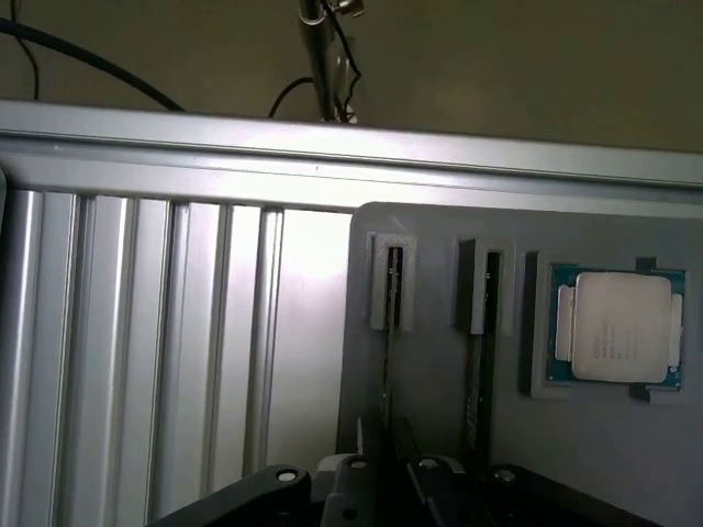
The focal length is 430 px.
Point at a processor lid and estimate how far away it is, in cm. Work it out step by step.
Location: (617, 326)
Opposite edges: (622, 382), (628, 272)
Span in pixels = √((628 - 622)² + (382 - 272)²) = 110 px
Actual span ≈ 4.3 cm
Depth = focal length · actual span / span in pixels = 430 · 4.3 / 110 = 16.8 cm
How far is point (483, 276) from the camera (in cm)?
15.7
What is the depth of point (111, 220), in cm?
18.5
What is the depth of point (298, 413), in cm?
18.5
